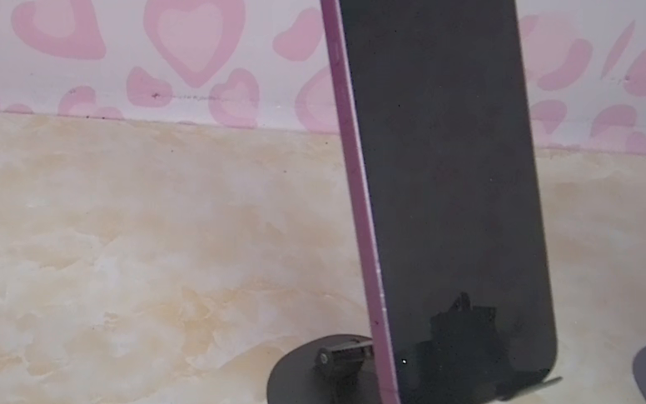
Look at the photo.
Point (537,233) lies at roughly 0.226 m from the camera.
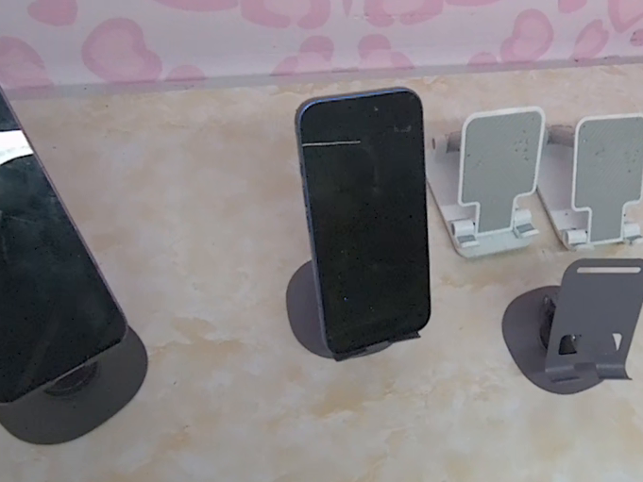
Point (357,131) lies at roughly 0.349 m from the camera.
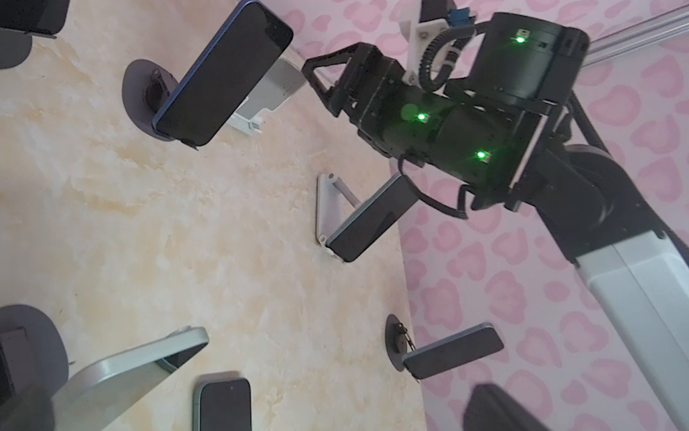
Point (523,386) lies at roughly 0.849 m from the camera.
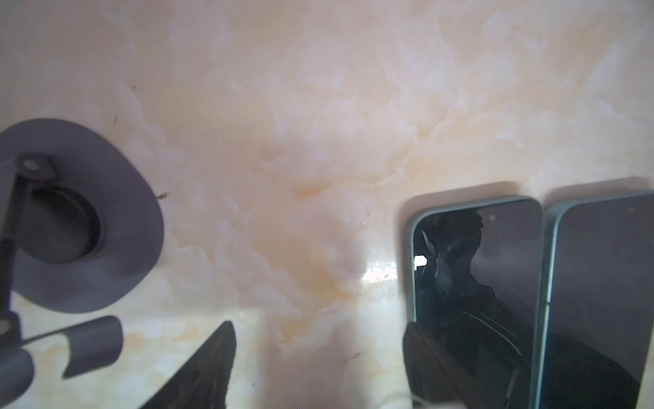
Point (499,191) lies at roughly 0.125 m from the camera.
